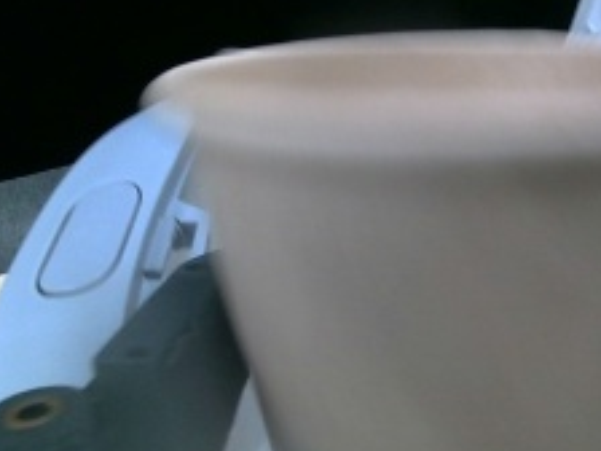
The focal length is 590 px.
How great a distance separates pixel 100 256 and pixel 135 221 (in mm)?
13

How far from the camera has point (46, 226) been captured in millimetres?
169

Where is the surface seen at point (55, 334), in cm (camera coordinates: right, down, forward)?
(-5.4, 2.5, 13.9)

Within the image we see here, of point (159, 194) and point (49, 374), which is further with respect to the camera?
point (159, 194)

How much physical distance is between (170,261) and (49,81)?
129.8 cm

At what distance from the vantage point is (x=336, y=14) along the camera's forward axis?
122.4cm

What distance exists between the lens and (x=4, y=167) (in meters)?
1.470

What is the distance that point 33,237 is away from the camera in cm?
16.8

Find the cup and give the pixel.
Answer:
(462, 291)

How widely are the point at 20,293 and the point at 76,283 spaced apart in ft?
0.048

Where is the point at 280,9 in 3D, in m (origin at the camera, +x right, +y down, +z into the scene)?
(-0.036, -0.446, 1.241)

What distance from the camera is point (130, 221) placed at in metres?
0.162

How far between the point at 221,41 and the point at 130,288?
1236 millimetres

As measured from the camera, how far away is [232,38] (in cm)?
129.8

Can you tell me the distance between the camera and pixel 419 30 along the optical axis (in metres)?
1.200

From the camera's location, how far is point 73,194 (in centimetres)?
17.7
